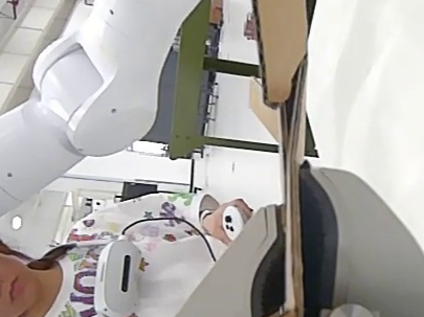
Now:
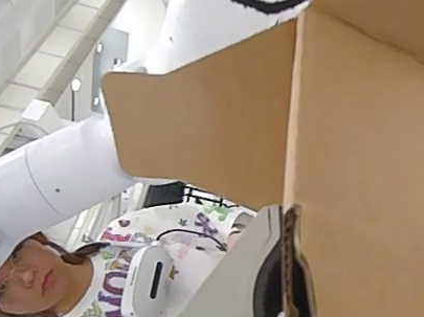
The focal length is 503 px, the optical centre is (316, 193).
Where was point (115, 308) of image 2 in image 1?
[89, 306]
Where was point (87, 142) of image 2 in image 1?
[30, 123]
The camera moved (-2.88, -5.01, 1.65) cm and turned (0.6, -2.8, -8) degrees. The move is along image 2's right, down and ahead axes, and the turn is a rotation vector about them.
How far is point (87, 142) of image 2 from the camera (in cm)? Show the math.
Match in image 1: (30, 123)
Lens distortion: too large to triangulate
Estimated depth ~ 52.2 cm
